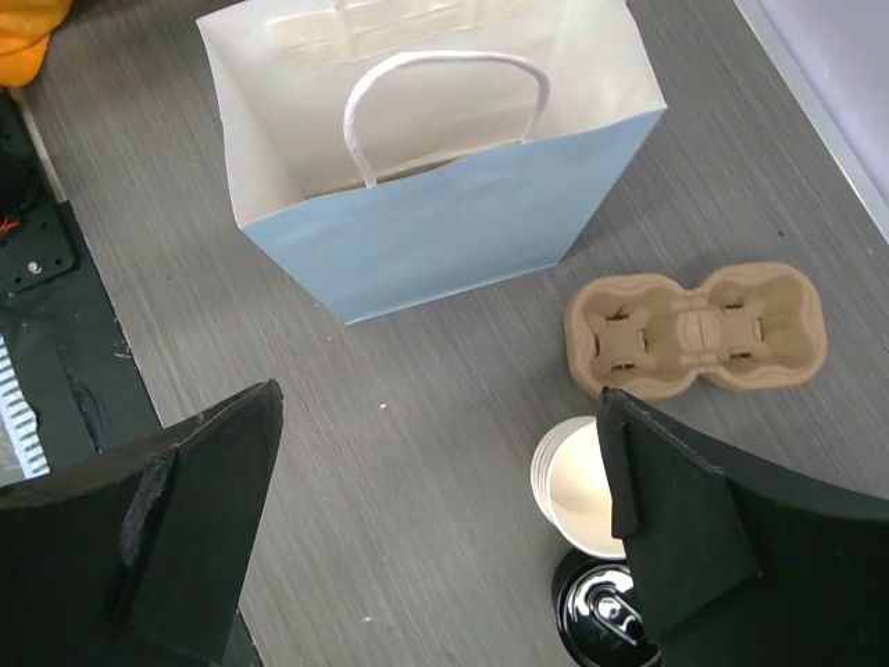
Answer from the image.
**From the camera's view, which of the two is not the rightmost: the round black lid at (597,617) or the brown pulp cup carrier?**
the round black lid

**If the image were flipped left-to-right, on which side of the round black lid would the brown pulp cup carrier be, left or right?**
left

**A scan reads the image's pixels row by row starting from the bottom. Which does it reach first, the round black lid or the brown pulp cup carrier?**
the round black lid

